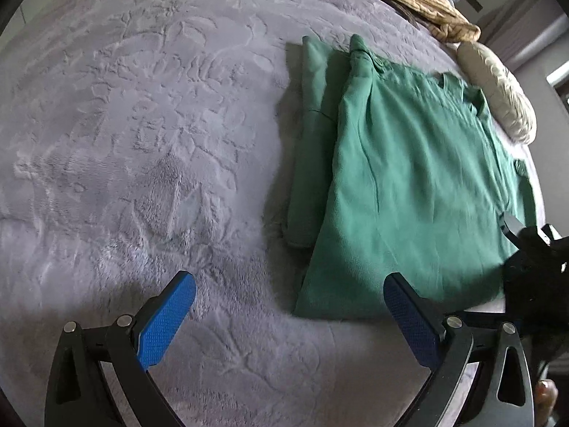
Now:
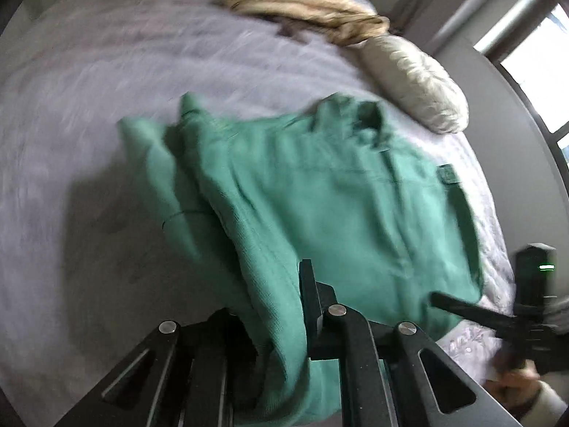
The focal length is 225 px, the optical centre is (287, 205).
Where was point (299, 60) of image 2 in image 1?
[417, 39]
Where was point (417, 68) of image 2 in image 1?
[503, 77]
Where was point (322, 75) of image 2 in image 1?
[434, 57]
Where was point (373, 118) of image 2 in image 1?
[476, 100]
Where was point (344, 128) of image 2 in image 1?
[461, 96]
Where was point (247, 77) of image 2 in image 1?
[385, 35]
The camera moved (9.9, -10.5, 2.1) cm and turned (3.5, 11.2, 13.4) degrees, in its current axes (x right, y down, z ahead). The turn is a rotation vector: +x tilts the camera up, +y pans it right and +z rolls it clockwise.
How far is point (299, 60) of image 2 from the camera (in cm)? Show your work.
In image 1: (417, 39)
Lens distortion: too large to triangulate
Depth by eye ≈ 36.4 cm
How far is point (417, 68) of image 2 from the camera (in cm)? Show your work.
In image 1: (503, 77)
Lens distortion: too large to triangulate
Depth by eye ≈ 40.1 cm
